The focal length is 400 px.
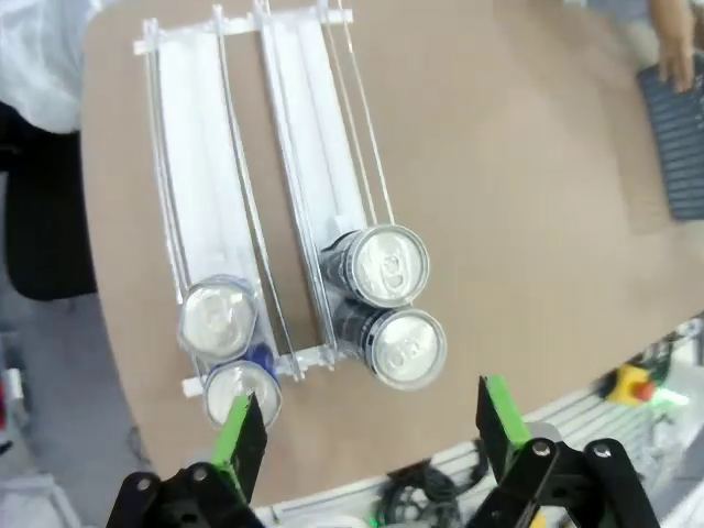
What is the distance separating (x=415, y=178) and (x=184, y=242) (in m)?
0.246

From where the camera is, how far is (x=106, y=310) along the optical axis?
0.336m

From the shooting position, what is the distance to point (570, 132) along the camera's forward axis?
0.476 m

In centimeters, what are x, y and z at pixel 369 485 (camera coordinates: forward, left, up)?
(54.8, -1.4, -30.4)

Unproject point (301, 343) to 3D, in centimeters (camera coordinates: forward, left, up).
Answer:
(38.5, 5.7, -5.9)

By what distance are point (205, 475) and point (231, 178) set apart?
0.322 m

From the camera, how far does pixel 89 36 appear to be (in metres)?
0.312

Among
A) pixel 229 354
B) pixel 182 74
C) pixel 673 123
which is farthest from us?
pixel 673 123

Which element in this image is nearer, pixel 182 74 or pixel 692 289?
pixel 182 74

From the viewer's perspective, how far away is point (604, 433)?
68.2cm

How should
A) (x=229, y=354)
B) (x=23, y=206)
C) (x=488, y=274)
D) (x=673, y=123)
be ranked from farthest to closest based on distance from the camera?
(x=23, y=206), (x=673, y=123), (x=488, y=274), (x=229, y=354)

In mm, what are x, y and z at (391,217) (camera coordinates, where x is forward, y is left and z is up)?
(409, -32, 70)

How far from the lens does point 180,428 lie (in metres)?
0.356

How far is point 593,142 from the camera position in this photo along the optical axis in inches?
19.23

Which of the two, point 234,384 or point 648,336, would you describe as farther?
point 648,336

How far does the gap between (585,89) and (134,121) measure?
605 millimetres

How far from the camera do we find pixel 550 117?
0.466m

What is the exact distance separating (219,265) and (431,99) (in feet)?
0.972

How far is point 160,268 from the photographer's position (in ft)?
1.147

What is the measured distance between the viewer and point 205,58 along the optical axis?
0.349 meters

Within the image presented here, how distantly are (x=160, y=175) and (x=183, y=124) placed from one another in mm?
56

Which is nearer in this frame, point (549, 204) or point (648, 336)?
point (549, 204)

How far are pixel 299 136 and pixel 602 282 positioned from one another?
443 mm
